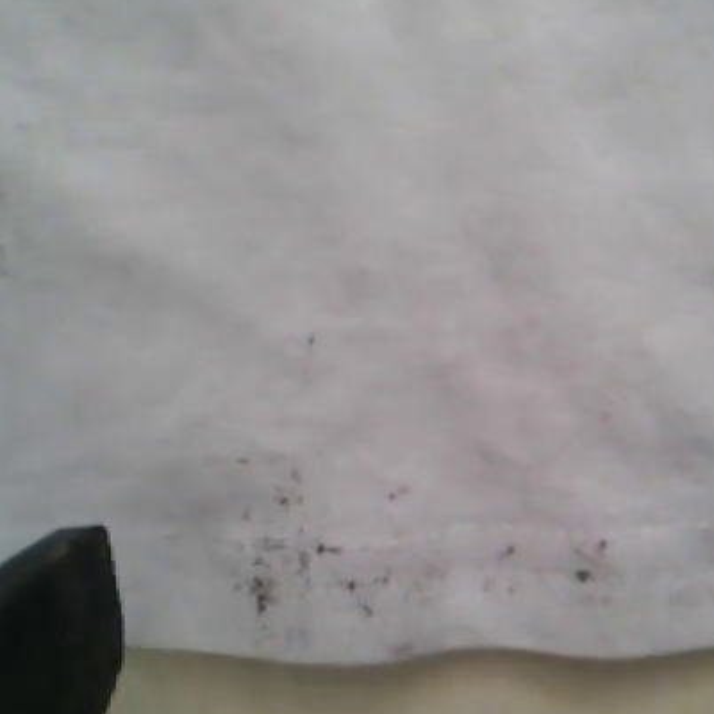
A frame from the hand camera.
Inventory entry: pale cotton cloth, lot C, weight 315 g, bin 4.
### Looking at the image, how far left or right of the fingertips is the speckled hem near (x=420, y=586)?
The off-center distance of the speckled hem near (x=420, y=586) from the gripper centerline is 0.6 centimeters left.

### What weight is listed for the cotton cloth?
315 g

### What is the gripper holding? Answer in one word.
Nothing

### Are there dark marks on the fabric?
Yes, there are dark specks on the fabric.

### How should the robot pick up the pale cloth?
Pinch it gently near its edge and lift slowly so the fabric doesn't slip or tear.

